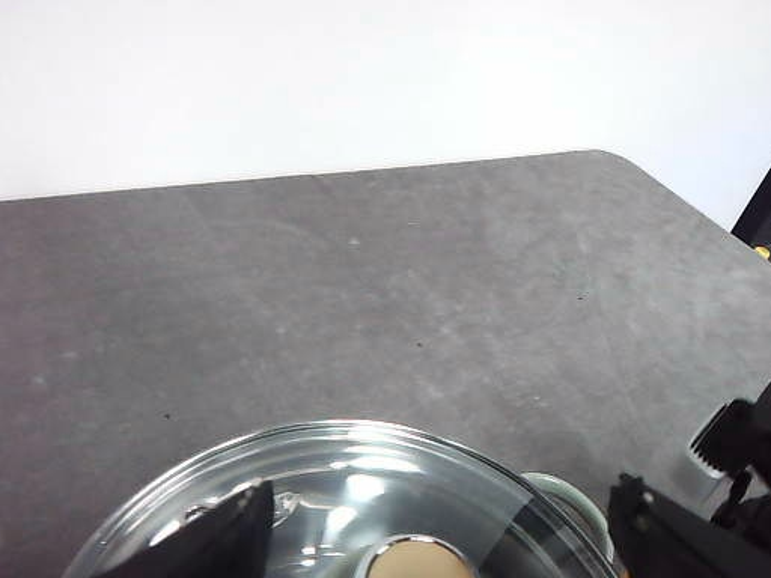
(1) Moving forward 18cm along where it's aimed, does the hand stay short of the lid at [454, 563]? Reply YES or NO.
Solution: NO
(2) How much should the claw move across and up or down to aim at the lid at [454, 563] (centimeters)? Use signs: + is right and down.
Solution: (+0.3, +7.7)
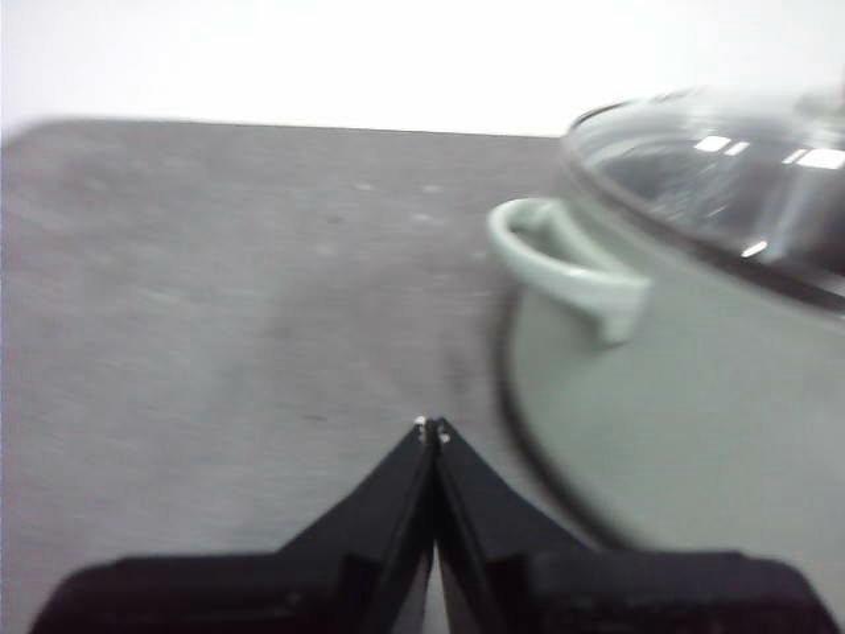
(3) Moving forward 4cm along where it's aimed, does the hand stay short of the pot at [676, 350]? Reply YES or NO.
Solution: YES
